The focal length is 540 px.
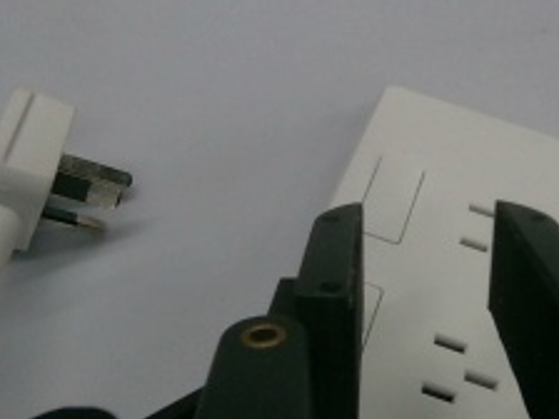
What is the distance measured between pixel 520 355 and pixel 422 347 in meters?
0.043

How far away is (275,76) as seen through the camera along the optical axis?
0.719ft

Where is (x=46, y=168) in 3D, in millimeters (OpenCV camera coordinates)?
(-58, -10, 150)

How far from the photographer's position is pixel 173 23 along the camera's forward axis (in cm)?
23.7

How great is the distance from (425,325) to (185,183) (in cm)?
9.5

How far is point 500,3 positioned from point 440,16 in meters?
0.037

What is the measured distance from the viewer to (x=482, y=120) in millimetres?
172

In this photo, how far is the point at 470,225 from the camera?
0.147 meters

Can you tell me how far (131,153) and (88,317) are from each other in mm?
60

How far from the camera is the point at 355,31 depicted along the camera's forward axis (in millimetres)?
239

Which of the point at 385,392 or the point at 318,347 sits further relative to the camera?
the point at 385,392

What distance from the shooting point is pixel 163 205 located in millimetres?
181

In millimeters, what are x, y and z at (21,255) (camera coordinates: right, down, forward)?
(-73, 13, 170)

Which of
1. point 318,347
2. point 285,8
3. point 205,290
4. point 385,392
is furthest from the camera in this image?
point 285,8

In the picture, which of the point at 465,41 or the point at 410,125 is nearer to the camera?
the point at 410,125

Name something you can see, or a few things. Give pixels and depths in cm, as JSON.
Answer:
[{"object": "power strip", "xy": [550, 185], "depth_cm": 15.6}, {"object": "white plug", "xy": [31, 168], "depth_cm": 14.8}]

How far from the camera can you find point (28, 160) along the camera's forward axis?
148 millimetres

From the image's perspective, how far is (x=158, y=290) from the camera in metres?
0.163
